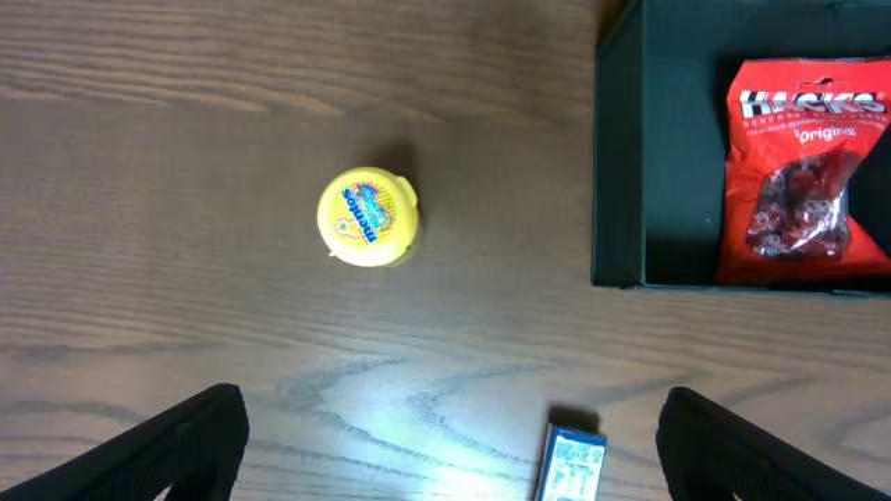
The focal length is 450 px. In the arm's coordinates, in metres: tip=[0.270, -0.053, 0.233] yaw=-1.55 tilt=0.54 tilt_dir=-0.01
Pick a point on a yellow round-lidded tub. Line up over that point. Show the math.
Yellow round-lidded tub: pixel (369, 217)
Going straight down, the gripper lands at: (439, 323)
Gap right in the image: about -0.040 m
Gap up in the image: about 0.064 m
Image right, in the arm's axes = (cos(yaw), sin(yaw)) = (cos(-1.55), sin(-1.55)) = (0.021, -1.000)
Image up, in the arm's axes = (-sin(yaw), cos(yaw)) = (1.000, 0.021)
Move = gap right * image right + gap up * image up = -0.040 * (0.021, -1.000) + 0.064 * (1.000, 0.021) = (0.063, 0.041) m
Goal = tip + move = (0.270, -0.053) + (0.063, 0.041) = (0.333, -0.012) m
Length of the move = sqrt(0.063^2 + 0.041^2) = 0.075 m
Lined up before moving (within 0.02 m)? 0.075 >= 0.02, so no
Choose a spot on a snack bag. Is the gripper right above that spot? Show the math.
Snack bag: pixel (809, 105)
Going straight down, the gripper lands at: (439, 323)
Gap right in the image: about 0.248 m
Gap up in the image: about 0.151 m
Image right, in the arm's axes = (cos(yaw), sin(yaw)) = (cos(-1.55), sin(-1.55)) = (0.021, -1.000)
Image up, in the arm's axes = (-sin(yaw), cos(yaw)) = (1.000, 0.021)
Move = gap right * image right + gap up * image up = 0.248 * (0.021, -1.000) + 0.151 * (1.000, 0.021) = (0.156, -0.245) m
Goal = tip + move = (0.270, -0.053) + (0.156, -0.245) = (0.426, -0.298) m
Length of the move = sqrt(0.156^2 + (-0.245)^2) = 0.290 m
Lined up (within 0.02 m)? 0.290 >= 0.02, so no
